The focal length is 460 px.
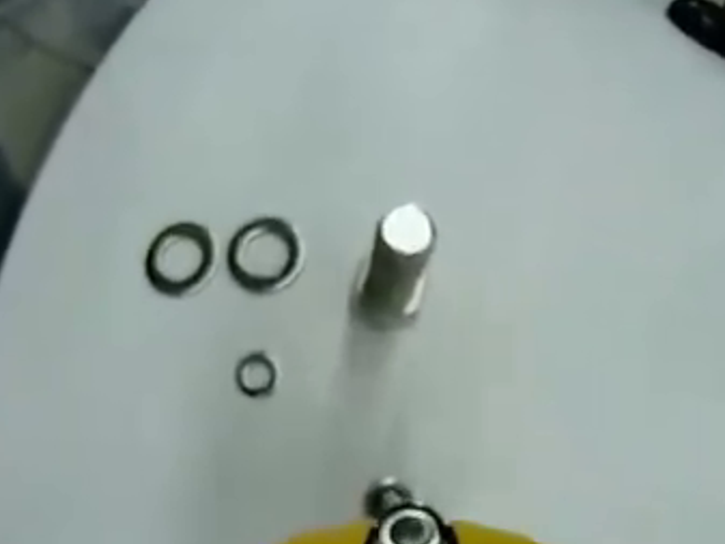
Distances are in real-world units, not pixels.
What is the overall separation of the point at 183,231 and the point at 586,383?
200mm

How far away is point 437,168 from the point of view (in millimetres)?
221

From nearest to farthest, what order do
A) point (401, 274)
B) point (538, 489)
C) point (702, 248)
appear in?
1. point (401, 274)
2. point (538, 489)
3. point (702, 248)

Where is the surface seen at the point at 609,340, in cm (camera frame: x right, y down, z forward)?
(11.9, 3.1, 19.5)

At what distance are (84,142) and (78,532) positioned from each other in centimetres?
20.7

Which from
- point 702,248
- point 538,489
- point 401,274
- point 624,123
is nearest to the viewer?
point 401,274

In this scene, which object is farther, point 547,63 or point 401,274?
point 547,63

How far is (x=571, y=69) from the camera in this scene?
0.255 meters

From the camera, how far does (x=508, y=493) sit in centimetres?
17.0

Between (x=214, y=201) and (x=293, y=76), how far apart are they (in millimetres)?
87

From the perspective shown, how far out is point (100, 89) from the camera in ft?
0.783

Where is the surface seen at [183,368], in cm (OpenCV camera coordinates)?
(-7.8, 4.0, 18.4)

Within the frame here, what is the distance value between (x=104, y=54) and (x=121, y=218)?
171mm

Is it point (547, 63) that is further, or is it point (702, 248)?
point (547, 63)

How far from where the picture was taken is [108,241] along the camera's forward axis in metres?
0.203

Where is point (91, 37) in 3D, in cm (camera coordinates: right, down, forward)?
(-20.2, -18.0, 26.3)

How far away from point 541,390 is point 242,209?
0.160 metres

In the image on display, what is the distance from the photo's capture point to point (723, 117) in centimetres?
26.0

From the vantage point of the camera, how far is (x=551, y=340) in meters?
0.194

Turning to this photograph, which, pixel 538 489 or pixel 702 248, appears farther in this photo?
pixel 702 248

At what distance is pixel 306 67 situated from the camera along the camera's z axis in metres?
0.243

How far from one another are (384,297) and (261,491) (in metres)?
0.094

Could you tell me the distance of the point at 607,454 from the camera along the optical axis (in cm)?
17.6
